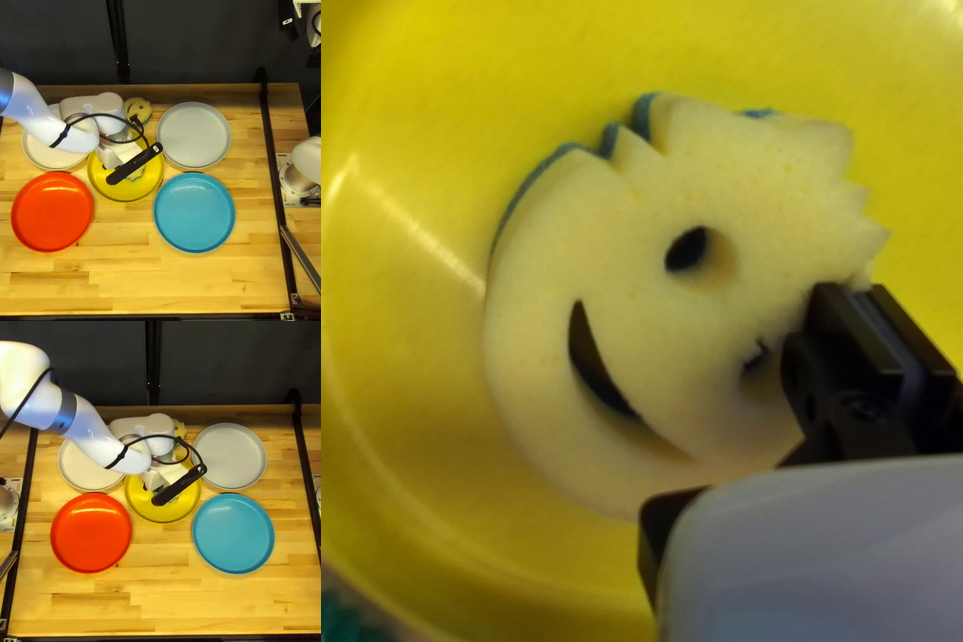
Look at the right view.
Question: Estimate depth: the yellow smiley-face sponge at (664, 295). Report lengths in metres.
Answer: 0.155 m

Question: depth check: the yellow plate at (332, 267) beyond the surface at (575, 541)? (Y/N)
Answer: N

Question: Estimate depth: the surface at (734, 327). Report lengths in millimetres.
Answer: 158 mm

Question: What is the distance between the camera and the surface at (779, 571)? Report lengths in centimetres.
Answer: 6.9 cm

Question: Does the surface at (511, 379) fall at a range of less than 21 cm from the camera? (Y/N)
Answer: Y

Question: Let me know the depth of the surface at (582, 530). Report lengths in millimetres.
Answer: 211 mm

